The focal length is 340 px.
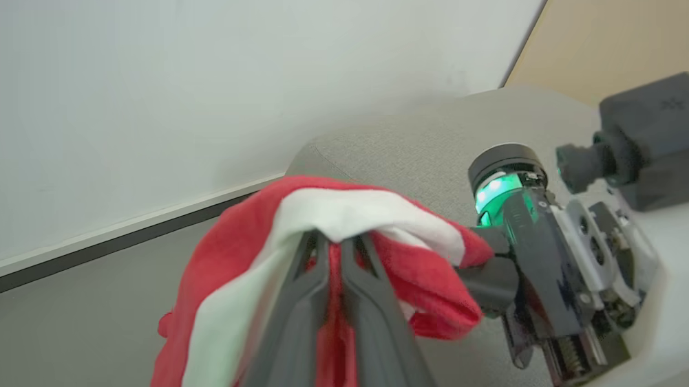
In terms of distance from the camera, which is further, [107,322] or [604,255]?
[107,322]

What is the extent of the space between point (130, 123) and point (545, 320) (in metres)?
0.649

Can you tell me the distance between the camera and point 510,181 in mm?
195

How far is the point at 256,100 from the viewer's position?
72.7cm

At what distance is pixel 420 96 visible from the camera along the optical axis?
1.195 meters

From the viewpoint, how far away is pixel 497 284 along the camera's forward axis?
150 mm

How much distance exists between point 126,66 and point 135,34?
0.173 ft

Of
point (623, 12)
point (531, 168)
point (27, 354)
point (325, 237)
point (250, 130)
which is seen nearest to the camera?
point (325, 237)

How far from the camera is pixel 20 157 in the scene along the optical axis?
1.551 ft

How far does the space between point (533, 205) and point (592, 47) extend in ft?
4.447

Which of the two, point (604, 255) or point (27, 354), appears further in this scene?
point (27, 354)

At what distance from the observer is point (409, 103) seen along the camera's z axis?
3.855 ft

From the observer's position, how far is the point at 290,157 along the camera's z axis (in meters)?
0.893

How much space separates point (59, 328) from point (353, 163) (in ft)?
1.957

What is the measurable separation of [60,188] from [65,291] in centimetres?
22.0

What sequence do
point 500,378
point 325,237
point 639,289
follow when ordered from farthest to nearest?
point 500,378 → point 639,289 → point 325,237

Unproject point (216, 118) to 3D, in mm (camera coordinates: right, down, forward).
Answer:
(-263, -155, 682)

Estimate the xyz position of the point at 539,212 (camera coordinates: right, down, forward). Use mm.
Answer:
(92, 9, 161)

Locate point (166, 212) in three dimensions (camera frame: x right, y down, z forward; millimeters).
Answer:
(-391, 42, 716)

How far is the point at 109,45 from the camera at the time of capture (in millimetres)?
484

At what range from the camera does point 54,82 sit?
1.499 ft

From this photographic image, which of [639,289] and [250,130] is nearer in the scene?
[639,289]

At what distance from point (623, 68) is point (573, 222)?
4.403 ft
